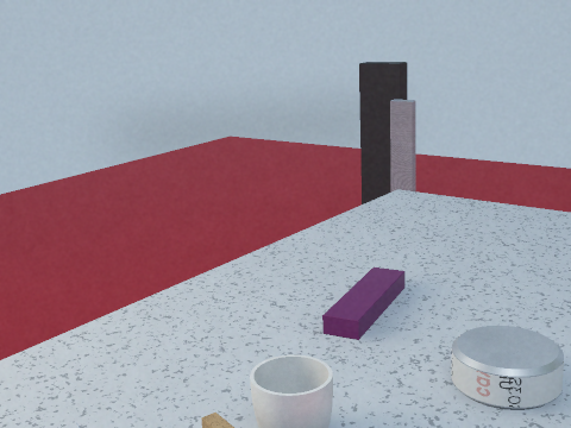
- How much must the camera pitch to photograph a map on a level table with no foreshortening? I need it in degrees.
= 74
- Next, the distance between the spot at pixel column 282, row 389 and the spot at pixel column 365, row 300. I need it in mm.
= 196
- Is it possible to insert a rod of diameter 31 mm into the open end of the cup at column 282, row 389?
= Yes.
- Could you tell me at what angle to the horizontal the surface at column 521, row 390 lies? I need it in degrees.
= 90
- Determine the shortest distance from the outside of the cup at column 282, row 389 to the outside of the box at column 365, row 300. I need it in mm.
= 138
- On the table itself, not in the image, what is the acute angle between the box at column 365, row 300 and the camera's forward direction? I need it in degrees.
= 27
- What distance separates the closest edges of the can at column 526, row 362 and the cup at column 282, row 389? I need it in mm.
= 113
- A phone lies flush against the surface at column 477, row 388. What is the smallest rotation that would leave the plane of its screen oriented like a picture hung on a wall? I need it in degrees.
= 0
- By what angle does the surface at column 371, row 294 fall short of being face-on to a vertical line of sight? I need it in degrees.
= 1
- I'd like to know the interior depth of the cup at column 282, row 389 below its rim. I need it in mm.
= 49
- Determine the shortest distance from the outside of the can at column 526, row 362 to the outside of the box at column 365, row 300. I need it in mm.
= 99
